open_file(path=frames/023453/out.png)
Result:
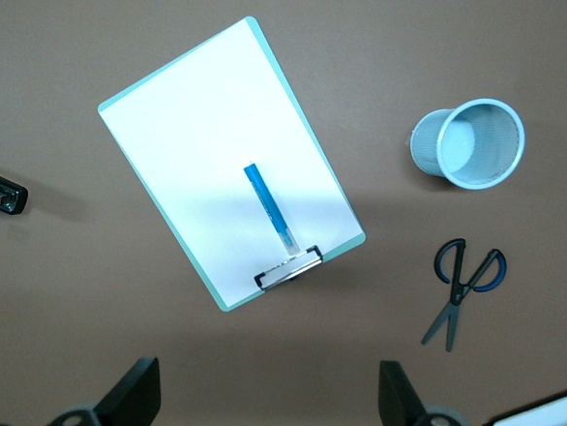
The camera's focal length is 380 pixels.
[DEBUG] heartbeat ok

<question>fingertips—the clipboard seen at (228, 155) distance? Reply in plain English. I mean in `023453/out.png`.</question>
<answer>Something like 355 mm.</answer>
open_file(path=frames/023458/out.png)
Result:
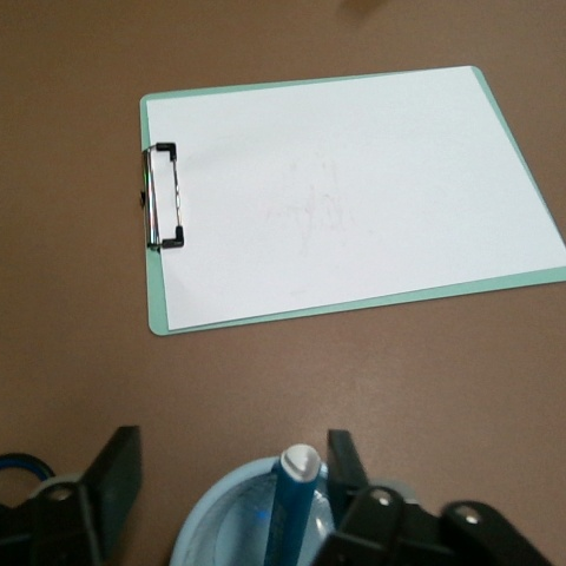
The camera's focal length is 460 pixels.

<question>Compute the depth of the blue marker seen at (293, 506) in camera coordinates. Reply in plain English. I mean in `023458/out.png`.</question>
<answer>164 mm, roughly.</answer>
